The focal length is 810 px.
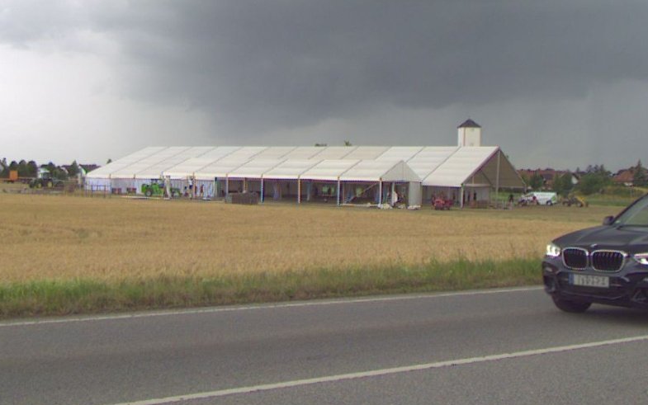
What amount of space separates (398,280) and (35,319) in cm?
647

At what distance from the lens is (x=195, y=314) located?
31.0 ft

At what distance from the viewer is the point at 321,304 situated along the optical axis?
10.8 meters

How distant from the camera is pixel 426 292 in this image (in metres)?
12.4

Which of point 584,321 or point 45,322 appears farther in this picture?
point 584,321

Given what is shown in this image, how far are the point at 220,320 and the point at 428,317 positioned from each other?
97.8 inches

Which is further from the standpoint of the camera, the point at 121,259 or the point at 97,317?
the point at 121,259

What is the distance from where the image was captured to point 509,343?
8483 mm

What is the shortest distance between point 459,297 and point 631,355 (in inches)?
158

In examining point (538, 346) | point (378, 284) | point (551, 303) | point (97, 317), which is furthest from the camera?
point (378, 284)

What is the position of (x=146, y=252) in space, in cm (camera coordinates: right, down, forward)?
(-376, 102, 1680)

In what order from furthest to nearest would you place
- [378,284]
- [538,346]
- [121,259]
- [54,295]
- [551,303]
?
[121,259]
[378,284]
[551,303]
[54,295]
[538,346]

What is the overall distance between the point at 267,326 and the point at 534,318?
3.33m

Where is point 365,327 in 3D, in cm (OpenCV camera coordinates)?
(41, 129, 898)

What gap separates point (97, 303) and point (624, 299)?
7.25 metres

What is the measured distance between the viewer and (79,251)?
1670 centimetres

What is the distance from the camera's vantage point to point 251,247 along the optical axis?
19.5 meters

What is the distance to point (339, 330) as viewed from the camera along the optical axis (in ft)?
28.7

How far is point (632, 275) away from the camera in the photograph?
11372 millimetres

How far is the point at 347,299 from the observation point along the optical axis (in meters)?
11.2

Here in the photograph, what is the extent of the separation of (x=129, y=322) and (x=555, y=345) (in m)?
4.40

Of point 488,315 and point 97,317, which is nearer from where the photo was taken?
point 97,317

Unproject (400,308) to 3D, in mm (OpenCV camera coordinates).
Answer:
(925, 1299, 10604)
